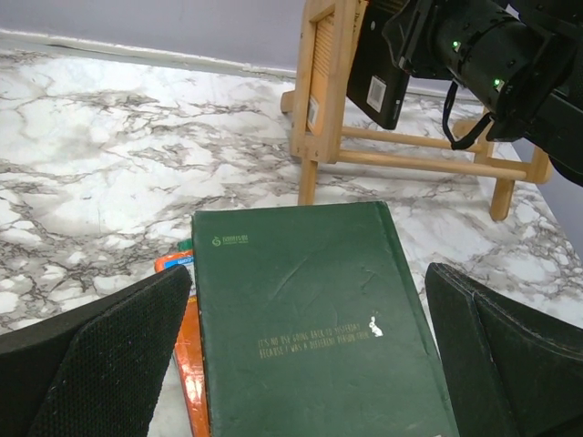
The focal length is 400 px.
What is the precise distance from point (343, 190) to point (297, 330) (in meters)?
0.346

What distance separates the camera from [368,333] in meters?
0.257

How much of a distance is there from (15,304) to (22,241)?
6.5cm

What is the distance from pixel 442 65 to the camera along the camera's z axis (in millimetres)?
339

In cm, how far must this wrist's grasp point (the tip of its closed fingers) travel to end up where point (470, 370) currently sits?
6.6

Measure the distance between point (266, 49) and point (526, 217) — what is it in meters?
0.530

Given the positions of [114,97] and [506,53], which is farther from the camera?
[114,97]

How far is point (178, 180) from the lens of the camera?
0.499m

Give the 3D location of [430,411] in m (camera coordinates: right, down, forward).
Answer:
(0.088, 0.122, 0.240)

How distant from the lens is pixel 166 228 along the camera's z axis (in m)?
0.460

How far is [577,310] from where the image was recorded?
22.73 inches

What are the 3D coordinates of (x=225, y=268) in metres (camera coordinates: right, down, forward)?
(-0.042, 0.032, 0.262)

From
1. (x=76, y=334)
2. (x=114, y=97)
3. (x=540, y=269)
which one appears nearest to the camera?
(x=76, y=334)

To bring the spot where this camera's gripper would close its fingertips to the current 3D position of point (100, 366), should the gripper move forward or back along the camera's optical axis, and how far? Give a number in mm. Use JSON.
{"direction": "back", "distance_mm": 57}

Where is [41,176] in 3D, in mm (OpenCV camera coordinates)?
(-270, -46, 451)

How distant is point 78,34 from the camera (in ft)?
1.893

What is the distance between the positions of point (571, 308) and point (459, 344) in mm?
617

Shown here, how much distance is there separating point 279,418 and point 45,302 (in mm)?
277

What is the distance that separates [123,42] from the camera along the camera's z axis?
59.9 centimetres

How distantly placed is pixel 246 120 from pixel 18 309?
358 millimetres

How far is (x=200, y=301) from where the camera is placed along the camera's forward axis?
0.819ft

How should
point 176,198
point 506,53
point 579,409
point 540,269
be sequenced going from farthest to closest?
point 540,269 > point 176,198 > point 506,53 > point 579,409

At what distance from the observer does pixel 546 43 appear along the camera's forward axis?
0.231 meters

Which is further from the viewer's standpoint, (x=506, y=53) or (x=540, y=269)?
(x=540, y=269)

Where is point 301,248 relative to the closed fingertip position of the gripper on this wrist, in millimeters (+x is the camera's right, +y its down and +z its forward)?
(2, 1, 130)

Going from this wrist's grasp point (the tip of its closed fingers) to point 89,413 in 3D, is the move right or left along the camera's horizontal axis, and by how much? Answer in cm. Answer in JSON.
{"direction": "left", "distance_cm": 4.9}

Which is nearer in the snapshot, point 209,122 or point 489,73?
point 489,73
